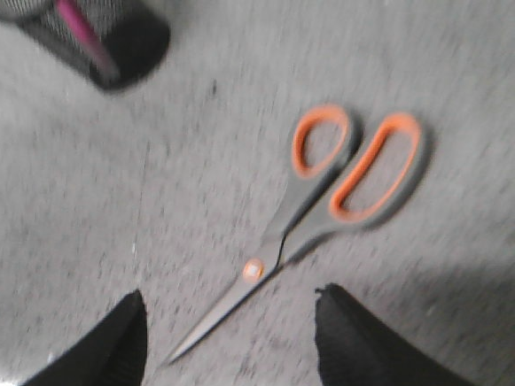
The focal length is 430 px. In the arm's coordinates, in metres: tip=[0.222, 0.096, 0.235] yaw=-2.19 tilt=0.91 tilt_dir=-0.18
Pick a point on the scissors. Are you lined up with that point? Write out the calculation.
Scissors: pixel (311, 212)
Going straight down, the gripper lands at: (353, 356)
Error right in the picture ≈ -0.009 m
Error up in the picture ≈ 0.071 m
Picture right, in the arm's axes = (cos(yaw), sin(yaw)) = (cos(-2.19), sin(-2.19)) = (-0.580, -0.814)
Picture up, in the arm's axes = (-sin(yaw), cos(yaw)) = (0.814, -0.580)
Move = error right × picture right + error up × picture up = -0.009 × (-0.580, -0.814) + 0.071 × (0.814, -0.580) = (0.063, -0.034) m
Goal = tip + move = (0.222, 0.096) + (0.063, -0.034) = (0.285, 0.062) m
Distance to move = √(0.063² + (-0.034)²) = 0.072 m
Lined up (within 0.02 m)? 0.072 ≥ 0.02, so no
